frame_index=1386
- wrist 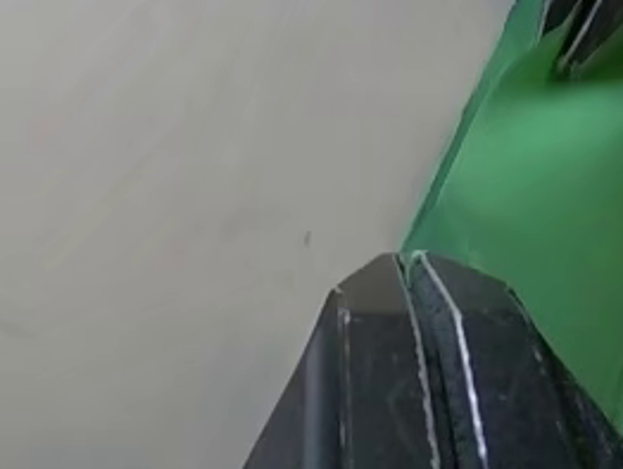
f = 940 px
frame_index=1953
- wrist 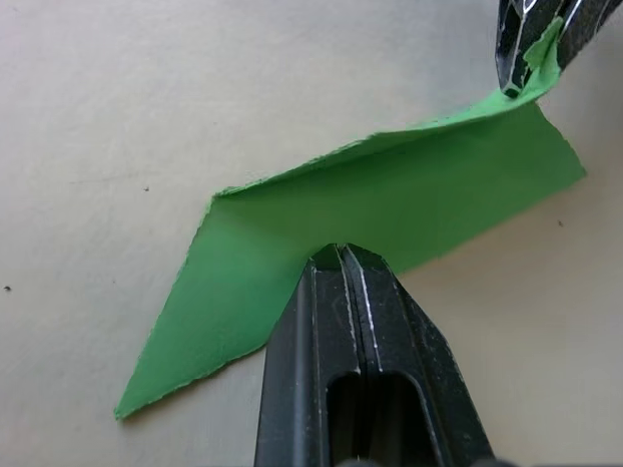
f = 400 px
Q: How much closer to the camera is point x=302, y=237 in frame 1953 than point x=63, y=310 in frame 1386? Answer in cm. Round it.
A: 3 cm.
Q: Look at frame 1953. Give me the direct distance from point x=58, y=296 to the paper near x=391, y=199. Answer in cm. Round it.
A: 8 cm.
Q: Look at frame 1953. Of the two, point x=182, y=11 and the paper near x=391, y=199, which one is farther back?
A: Point x=182, y=11.
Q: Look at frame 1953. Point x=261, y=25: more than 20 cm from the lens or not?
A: No.
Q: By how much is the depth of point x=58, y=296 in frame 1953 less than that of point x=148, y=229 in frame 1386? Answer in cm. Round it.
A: 5 cm.
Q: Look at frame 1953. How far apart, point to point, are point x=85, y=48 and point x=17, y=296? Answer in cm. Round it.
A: 8 cm.
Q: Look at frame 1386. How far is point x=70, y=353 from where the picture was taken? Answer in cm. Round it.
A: 12 cm.
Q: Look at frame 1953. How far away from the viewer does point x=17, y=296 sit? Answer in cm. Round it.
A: 9 cm.
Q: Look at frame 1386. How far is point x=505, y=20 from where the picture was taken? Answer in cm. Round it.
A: 16 cm.
